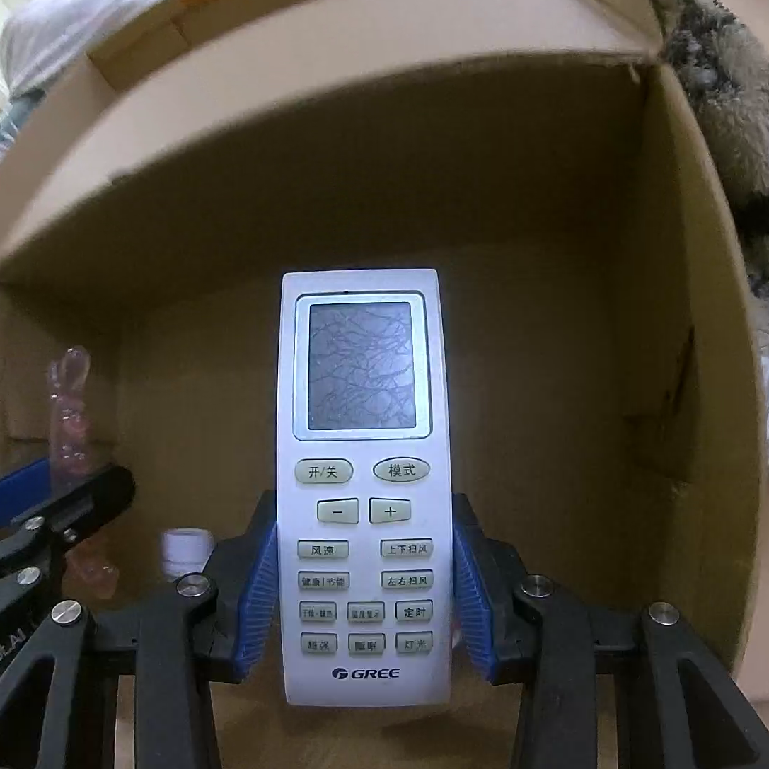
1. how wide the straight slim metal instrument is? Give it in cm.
I'd need a view that shows the straight slim metal instrument, and this one doesn't.
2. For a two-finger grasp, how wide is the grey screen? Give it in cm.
2.7 centimeters.
